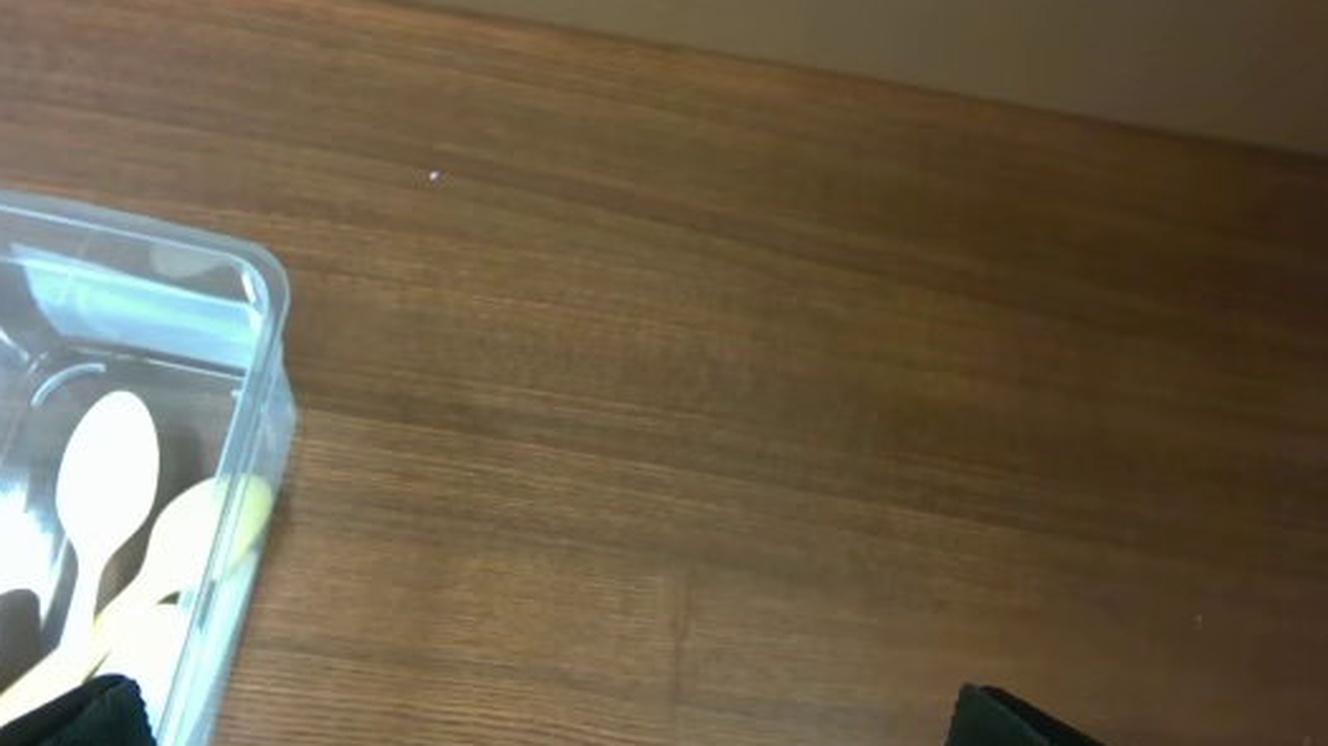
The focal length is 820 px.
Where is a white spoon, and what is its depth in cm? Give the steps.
Location: (112, 451)
Endpoints: (78, 656), (122, 392)
Size in the image = √((122 − 78)² + (656 − 392)²) = 268 px
True size ≈ 10.0 cm
Depth = focal length × true size / size in the image = 820 × 10.0 / 268 = 30.6 cm
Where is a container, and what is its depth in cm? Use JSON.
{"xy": [44, 304], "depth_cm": 31.5}
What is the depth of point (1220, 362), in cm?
42.9
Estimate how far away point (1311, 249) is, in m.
0.465
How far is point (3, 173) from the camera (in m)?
0.374
